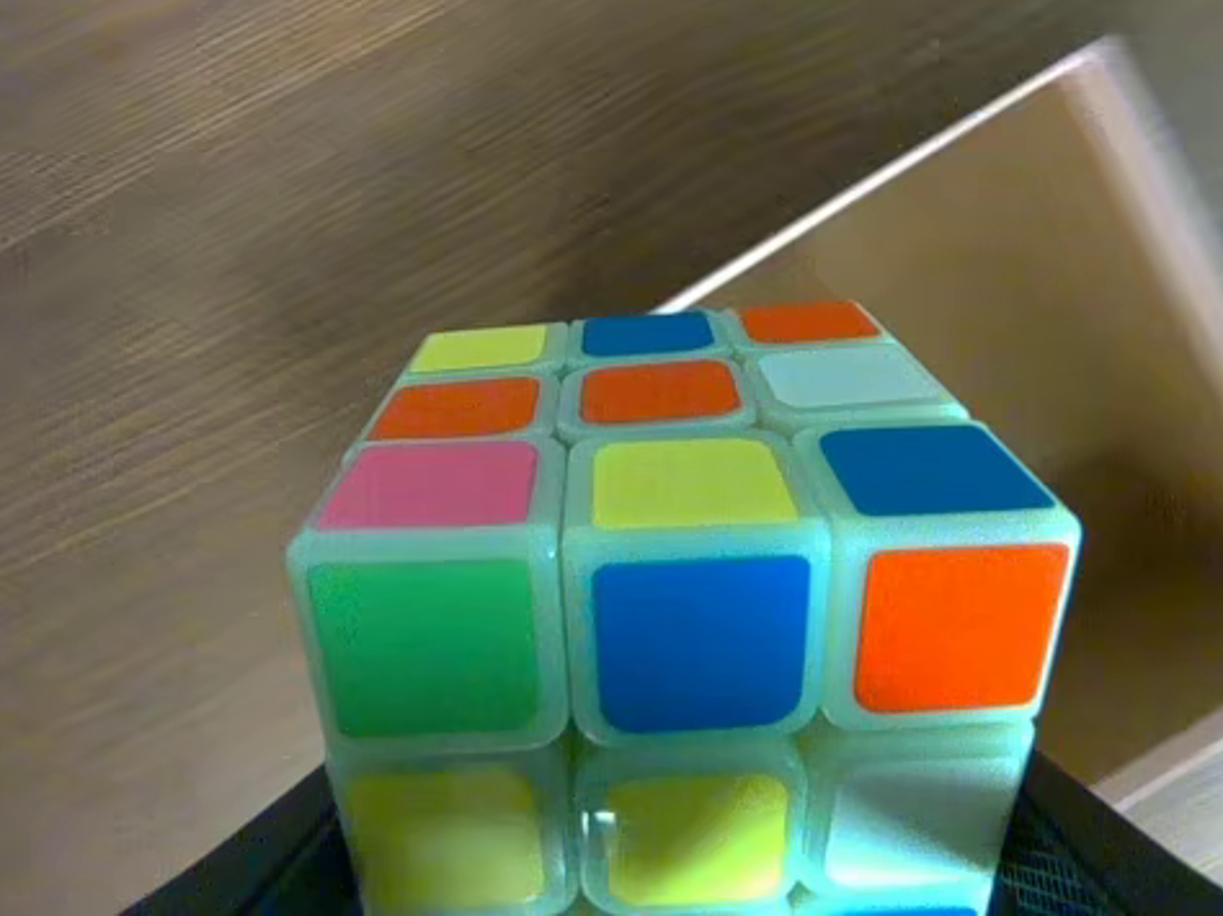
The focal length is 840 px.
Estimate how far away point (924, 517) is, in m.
0.062
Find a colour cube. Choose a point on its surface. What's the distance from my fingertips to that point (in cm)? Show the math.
Where the fingertips would meet: at (686, 751), depth ≈ 9.5 cm
Colour cube: at (677, 532), depth ≈ 6.0 cm
Forward = object depth − fingertip depth = 6.0 − 9.5 = -3.5 cm
Right of the fingertips ≈ 0.0 cm
Down from the fingertips ≈ -2.8 cm
Straight-line distance = √(forward² + right² + down²) = √((-3.5)² + 0.0² + (-2.8)²) = 4.5 cm
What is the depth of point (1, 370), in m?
0.294
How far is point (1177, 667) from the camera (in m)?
0.271
